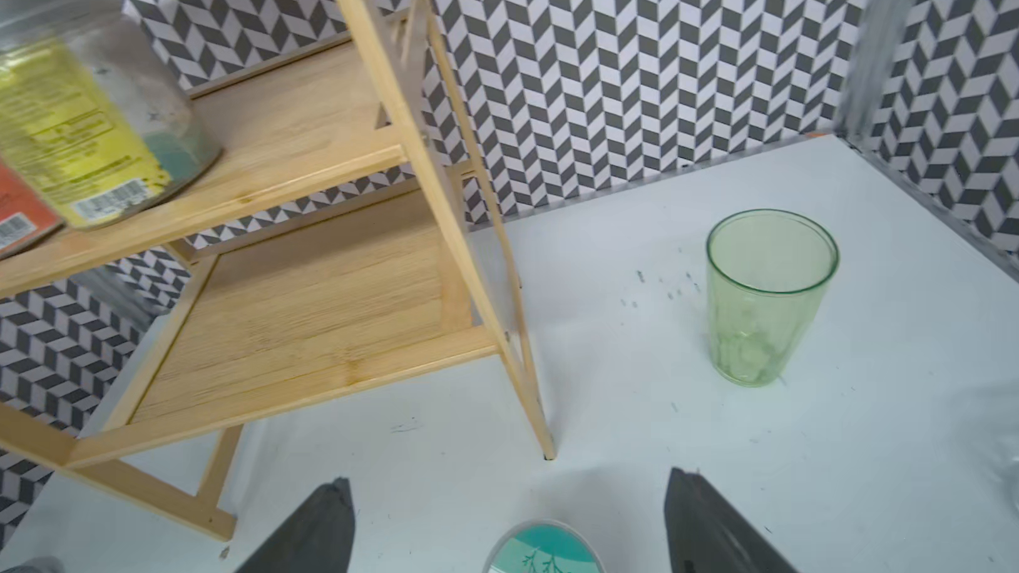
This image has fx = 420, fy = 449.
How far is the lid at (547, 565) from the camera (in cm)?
25.6
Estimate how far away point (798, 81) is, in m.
0.553
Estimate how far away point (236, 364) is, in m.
0.314
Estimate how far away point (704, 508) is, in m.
0.076
